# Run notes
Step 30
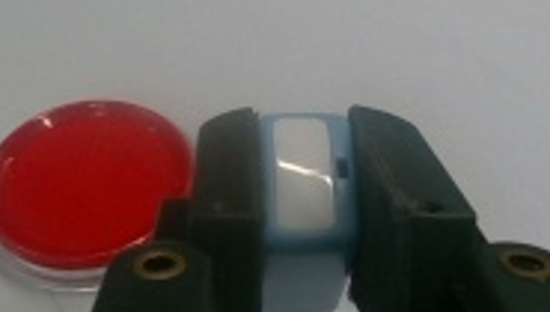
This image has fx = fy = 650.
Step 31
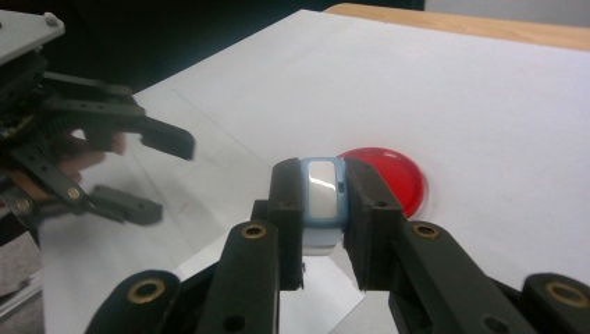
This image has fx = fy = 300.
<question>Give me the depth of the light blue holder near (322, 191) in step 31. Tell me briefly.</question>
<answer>About 91 millimeters.</answer>
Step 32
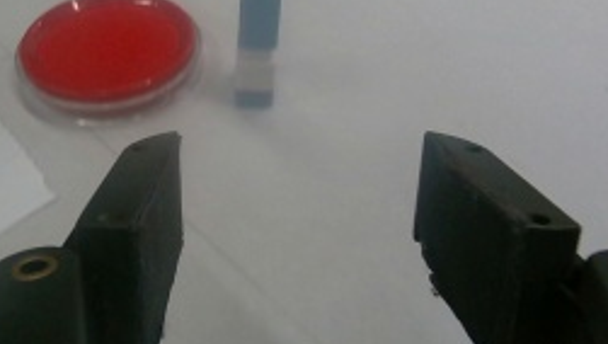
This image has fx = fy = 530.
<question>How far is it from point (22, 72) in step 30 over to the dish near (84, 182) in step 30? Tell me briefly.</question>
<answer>Around 86 millimeters, point to point.</answer>
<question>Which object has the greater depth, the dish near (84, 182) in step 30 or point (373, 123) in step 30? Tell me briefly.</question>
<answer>The dish near (84, 182) in step 30 is further away.</answer>
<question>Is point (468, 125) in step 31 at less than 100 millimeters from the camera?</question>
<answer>nope</answer>
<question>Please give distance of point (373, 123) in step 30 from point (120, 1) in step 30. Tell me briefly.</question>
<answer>It comes to 257 millimeters.</answer>
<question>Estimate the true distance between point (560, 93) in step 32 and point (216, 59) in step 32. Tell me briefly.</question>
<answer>About 155 millimeters.</answer>
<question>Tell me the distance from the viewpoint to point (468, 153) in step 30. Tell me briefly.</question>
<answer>Roughly 266 millimeters from the viewpoint.</answer>
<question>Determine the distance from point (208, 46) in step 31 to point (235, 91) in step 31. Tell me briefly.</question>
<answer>approx 570 millimeters</answer>
